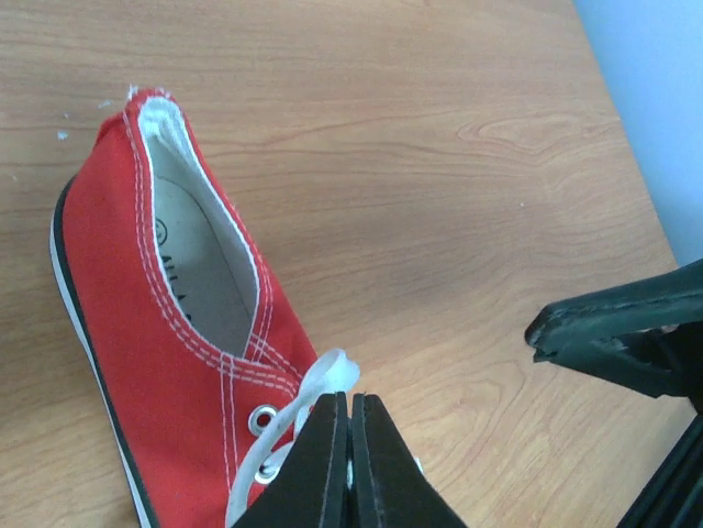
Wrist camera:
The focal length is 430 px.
(1) how much behind the spot at (224, 437) is the spot at (111, 77)
Solution: 0.068 m
(2) Is the spot at (659, 386) or is the spot at (677, 263) the farther one from the camera?
Solution: the spot at (677, 263)
(3) Give the 3D distance separating the spot at (31, 41) and the spot at (107, 201).
Solution: 0.113 m
(4) When you look at this photo, can you tell me which of the two, the spot at (107, 201) or the spot at (425, 356), is positioned farther away from the camera that took it?
Solution: the spot at (425, 356)
